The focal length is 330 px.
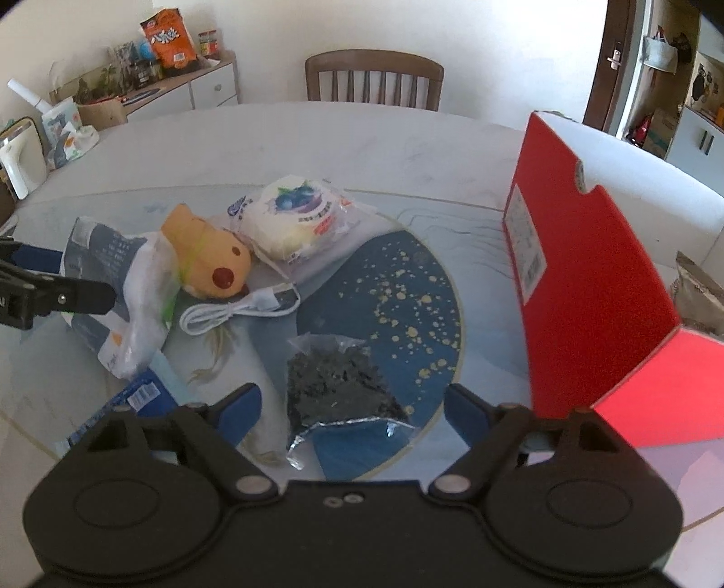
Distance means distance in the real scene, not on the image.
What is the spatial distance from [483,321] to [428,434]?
0.087 meters

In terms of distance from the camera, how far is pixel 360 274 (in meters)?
0.234

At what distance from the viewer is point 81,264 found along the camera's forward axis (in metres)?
0.165

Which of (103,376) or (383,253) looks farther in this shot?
(383,253)

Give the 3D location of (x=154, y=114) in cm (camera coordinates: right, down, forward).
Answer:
(-52.2, -50.2, 65.5)

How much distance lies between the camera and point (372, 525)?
4.6 cm

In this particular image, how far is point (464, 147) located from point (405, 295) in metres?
0.288

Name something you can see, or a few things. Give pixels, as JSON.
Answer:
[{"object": "dark bag", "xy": [340, 385]}]

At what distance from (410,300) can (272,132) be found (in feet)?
1.123

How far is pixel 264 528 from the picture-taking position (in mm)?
45

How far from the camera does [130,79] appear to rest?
738 millimetres

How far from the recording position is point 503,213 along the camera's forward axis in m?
0.295

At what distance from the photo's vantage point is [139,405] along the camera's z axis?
14.9cm

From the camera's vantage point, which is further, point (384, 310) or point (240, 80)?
point (240, 80)

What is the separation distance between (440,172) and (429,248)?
13.9cm

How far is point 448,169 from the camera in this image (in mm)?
348

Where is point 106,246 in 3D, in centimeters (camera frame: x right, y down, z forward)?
(-14.4, -3.5, 15.4)

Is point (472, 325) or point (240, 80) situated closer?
point (472, 325)
